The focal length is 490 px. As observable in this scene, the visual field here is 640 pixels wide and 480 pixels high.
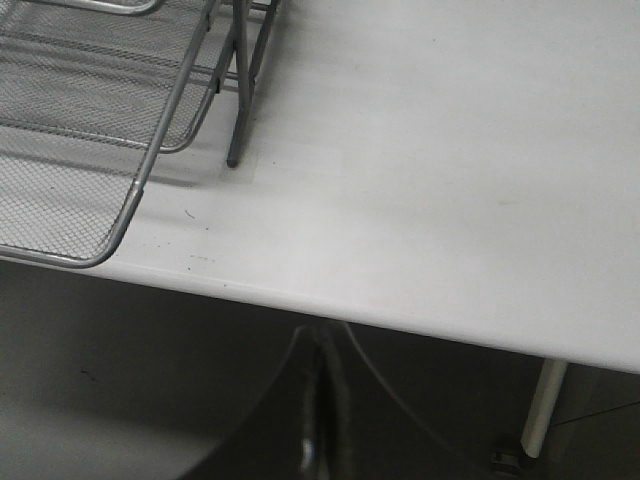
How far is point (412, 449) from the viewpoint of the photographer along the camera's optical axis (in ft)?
0.215

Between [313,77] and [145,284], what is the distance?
257 millimetres

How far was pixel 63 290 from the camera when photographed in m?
1.130

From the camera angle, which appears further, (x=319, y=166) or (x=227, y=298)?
(x=319, y=166)

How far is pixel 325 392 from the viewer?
92mm

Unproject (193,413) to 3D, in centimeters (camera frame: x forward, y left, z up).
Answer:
(106.3, 26.4, -39.6)

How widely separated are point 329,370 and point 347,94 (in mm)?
425

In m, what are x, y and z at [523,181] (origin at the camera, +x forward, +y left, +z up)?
(0.445, -0.186, 0.042)

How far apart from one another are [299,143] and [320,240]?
10.1 centimetres

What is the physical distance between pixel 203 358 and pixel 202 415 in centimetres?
11.7

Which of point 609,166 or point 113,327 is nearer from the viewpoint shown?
point 609,166

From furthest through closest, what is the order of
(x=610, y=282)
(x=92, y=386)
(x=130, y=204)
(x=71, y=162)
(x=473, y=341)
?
1. (x=92, y=386)
2. (x=71, y=162)
3. (x=610, y=282)
4. (x=473, y=341)
5. (x=130, y=204)

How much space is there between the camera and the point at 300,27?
0.524 meters

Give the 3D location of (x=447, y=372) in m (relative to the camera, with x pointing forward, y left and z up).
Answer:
(0.960, -0.254, -0.279)

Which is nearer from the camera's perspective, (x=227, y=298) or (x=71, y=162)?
(x=227, y=298)

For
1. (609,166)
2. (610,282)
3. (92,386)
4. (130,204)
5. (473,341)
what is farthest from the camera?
(92,386)

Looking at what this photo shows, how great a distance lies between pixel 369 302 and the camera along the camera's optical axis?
0.383 meters

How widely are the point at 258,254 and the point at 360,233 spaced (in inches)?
3.41

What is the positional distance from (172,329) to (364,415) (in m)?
1.098

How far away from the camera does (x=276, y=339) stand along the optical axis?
1.070 metres

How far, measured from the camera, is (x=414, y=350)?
972mm

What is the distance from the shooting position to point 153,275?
1.269 ft

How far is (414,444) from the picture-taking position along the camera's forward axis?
0.219ft
